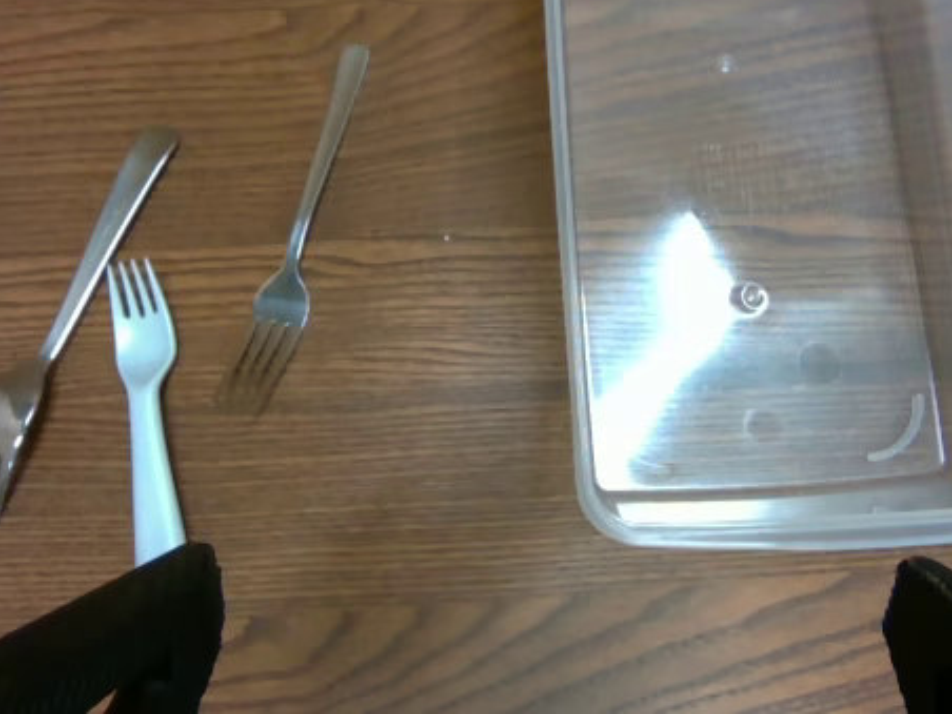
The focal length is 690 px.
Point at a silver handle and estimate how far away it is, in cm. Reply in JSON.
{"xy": [156, 144], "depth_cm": 31.6}
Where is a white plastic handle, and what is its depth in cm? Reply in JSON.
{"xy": [161, 533], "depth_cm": 27.8}
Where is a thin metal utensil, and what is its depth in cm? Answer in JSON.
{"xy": [283, 295], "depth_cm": 30.5}
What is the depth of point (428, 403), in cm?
29.8
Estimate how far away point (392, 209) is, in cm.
31.5
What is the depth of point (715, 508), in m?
0.29
